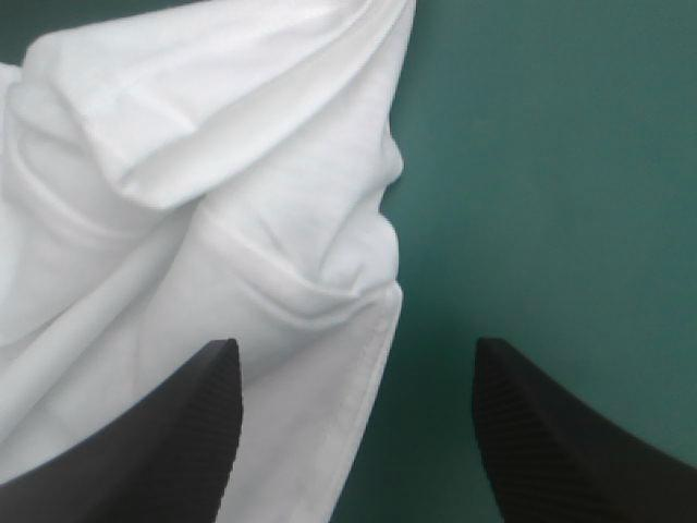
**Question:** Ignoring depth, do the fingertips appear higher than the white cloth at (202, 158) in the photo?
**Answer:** no

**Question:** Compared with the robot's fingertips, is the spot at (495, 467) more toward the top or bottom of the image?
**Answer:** bottom

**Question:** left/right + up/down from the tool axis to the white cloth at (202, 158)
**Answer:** left 1.5 inches, up 1.8 inches

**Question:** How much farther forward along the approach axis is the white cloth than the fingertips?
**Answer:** approx. 1.0 inches

